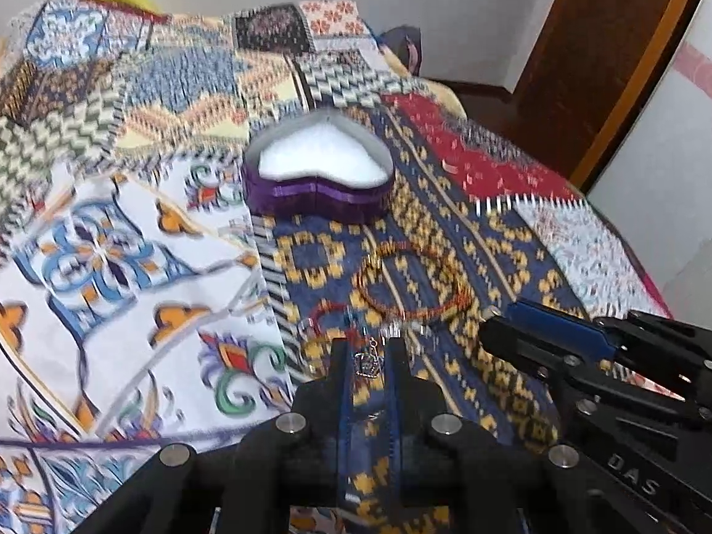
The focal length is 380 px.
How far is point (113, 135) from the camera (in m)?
0.248
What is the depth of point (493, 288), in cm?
22.7
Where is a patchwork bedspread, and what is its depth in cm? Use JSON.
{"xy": [114, 309], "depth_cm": 14.4}
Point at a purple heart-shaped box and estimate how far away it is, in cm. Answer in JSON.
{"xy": [350, 203], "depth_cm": 23.2}
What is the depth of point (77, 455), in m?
0.101
